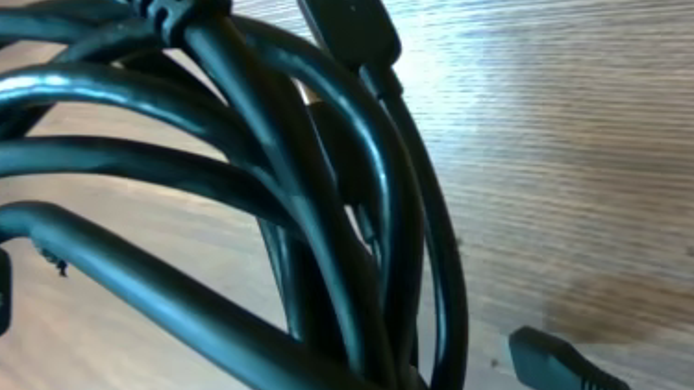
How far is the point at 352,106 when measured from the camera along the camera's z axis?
0.088 meters

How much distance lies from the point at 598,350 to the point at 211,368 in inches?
9.15

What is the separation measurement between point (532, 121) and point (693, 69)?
56mm

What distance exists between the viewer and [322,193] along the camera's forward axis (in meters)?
0.074

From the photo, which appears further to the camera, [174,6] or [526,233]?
[526,233]

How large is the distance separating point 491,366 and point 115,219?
11.68 inches

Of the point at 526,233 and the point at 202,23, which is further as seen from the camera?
the point at 526,233

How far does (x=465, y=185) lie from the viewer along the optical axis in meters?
0.242

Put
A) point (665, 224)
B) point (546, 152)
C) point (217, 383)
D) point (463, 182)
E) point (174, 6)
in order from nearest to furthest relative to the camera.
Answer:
point (174, 6)
point (665, 224)
point (546, 152)
point (463, 182)
point (217, 383)

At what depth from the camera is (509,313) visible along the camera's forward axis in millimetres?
232

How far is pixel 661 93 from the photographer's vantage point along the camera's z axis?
191 mm

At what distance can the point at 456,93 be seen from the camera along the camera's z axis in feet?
0.792

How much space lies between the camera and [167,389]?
1.302 ft

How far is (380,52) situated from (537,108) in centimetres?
12.6

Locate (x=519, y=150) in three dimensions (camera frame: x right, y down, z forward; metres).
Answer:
(0.065, -0.017, 0.225)

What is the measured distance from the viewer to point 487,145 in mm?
233

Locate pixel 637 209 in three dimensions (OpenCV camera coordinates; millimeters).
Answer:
(97, 5, 198)

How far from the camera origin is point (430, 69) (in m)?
0.249

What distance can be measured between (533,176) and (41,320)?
1.525ft

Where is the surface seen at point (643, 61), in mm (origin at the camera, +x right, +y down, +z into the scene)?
(98, -44, 194)

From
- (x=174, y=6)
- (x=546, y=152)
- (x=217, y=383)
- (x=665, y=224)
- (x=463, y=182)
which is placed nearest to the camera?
(x=174, y=6)

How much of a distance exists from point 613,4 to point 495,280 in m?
0.109

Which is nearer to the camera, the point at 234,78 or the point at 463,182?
the point at 234,78
